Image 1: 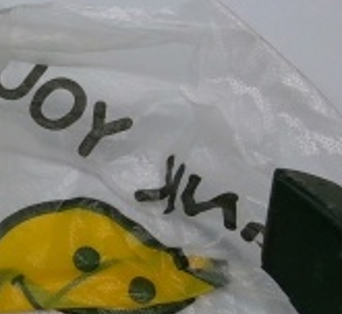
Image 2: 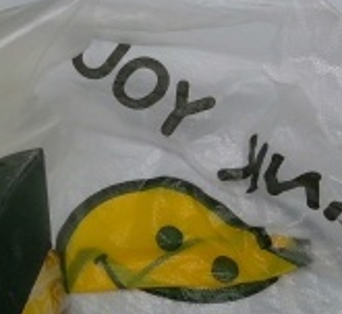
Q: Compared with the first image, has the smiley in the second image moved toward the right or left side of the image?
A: right
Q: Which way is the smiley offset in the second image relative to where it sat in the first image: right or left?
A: right
